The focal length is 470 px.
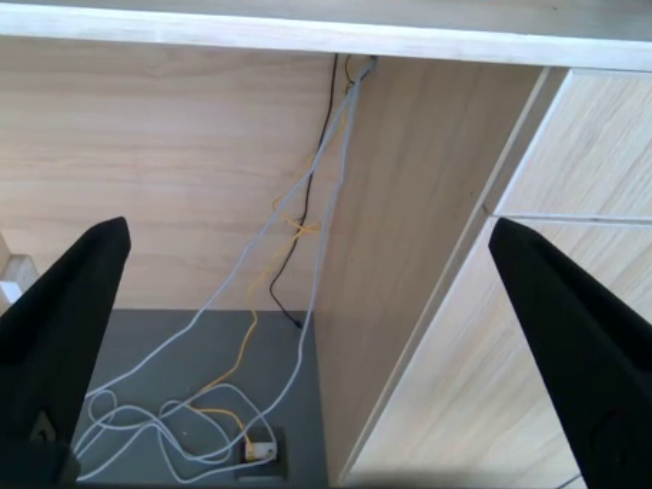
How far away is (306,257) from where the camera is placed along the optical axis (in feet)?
3.720

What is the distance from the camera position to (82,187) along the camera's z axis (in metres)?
0.946

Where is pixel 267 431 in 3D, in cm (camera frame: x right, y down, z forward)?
(-13.0, 42.5, 107.6)

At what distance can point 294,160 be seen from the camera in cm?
94.2

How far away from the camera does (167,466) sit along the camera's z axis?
3.322ft

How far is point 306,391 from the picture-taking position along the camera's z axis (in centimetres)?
114.8

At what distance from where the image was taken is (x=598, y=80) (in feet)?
1.055

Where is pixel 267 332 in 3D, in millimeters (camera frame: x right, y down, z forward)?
(-147, 231, 1229)

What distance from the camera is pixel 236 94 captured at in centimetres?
83.9

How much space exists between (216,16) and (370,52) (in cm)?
8.9

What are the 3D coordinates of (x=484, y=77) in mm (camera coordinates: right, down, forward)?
(132, -139, 419)

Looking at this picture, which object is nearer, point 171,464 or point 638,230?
point 638,230

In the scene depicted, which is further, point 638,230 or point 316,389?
point 316,389

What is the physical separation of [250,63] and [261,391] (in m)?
0.733

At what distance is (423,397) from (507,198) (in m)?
0.344

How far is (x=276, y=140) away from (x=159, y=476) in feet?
2.493

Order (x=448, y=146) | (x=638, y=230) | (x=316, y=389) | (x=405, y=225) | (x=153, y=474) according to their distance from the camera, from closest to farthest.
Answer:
(x=638, y=230) < (x=448, y=146) < (x=405, y=225) < (x=153, y=474) < (x=316, y=389)

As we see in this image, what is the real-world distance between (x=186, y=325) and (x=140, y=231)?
29.9cm

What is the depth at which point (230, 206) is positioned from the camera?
1.009m

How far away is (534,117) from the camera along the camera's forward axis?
346 millimetres

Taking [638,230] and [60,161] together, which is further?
[60,161]

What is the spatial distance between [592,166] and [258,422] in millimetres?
914

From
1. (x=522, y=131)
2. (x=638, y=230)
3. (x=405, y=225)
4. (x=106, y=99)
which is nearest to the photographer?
(x=522, y=131)
